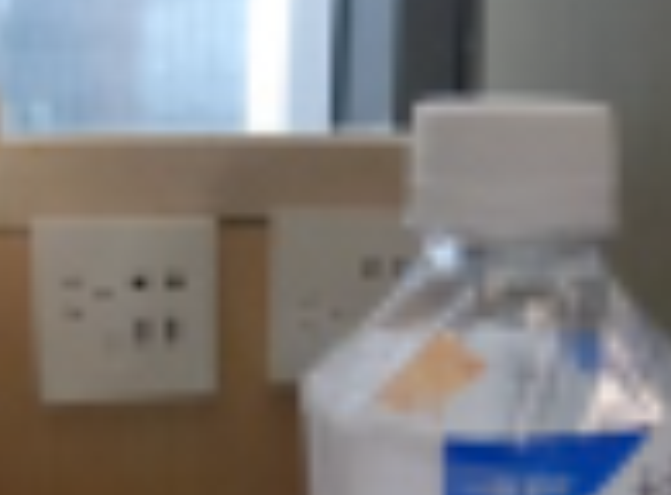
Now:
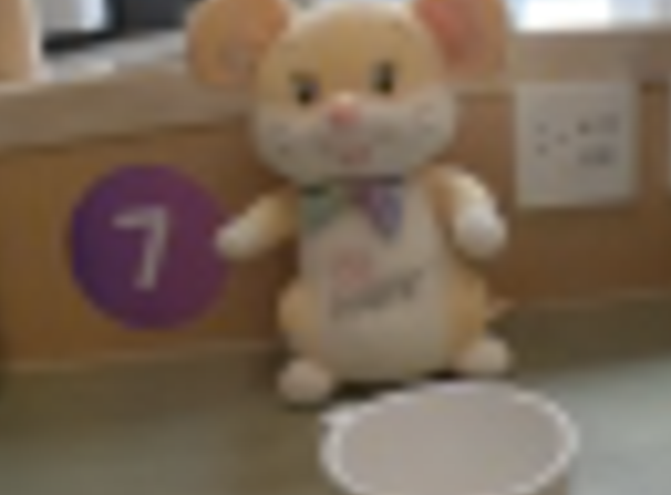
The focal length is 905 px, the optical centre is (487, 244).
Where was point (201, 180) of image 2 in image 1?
out of view
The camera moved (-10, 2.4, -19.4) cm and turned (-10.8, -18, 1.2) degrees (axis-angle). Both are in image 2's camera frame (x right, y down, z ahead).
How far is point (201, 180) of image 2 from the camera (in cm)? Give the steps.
Same point in image 1: out of view, so can't triangulate
Estimated depth ≈ 58.5 cm
